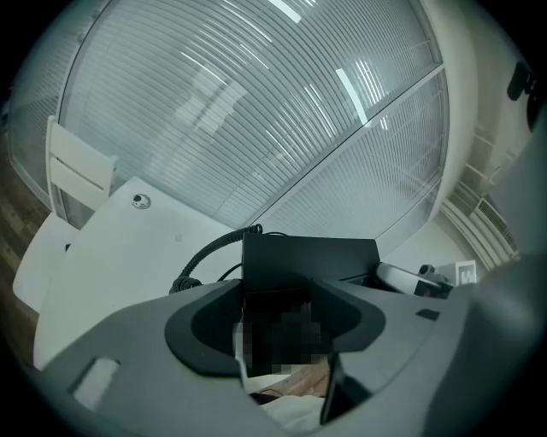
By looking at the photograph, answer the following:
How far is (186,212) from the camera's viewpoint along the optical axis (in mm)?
440

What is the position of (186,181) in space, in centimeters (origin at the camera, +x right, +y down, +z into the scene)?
(-33.6, -14.1, 42.9)

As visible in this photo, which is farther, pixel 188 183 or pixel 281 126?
pixel 188 183

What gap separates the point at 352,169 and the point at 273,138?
1.289 ft

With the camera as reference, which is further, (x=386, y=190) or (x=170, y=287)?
(x=386, y=190)

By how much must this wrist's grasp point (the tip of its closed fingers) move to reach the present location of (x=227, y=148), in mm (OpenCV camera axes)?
(-167, -292, 283)

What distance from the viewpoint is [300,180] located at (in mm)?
496

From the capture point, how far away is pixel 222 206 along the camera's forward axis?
0.547 metres

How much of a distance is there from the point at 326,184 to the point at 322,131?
0.239 metres

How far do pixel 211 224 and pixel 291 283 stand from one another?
19.41 inches

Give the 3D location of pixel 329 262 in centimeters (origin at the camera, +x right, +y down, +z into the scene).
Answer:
(5.0, 4.0, 10.8)

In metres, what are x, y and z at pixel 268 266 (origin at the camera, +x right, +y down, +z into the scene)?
(-0.005, 0.038, 0.096)

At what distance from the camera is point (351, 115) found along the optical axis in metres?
0.369

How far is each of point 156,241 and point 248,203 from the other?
37.7 cm

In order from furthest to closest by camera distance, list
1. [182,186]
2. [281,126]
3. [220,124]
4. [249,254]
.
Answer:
[182,186] → [281,126] → [220,124] → [249,254]

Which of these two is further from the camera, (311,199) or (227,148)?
(311,199)

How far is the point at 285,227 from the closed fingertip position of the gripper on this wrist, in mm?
600

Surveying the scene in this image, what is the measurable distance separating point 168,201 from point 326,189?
669 millimetres

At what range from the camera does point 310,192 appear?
58.2cm

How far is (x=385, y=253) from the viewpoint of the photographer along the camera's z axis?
5.008 feet

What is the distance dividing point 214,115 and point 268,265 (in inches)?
17.65

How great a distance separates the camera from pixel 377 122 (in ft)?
1.195

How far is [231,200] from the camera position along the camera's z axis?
53.6 centimetres

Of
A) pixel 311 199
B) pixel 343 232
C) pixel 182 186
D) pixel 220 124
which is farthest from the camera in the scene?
pixel 343 232

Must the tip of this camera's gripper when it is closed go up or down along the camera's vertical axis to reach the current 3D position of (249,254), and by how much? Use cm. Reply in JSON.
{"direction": "up", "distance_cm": 2.5}

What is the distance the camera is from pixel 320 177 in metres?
0.539

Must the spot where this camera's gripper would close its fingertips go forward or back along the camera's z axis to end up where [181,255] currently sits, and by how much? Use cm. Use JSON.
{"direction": "forward", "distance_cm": 22.0}
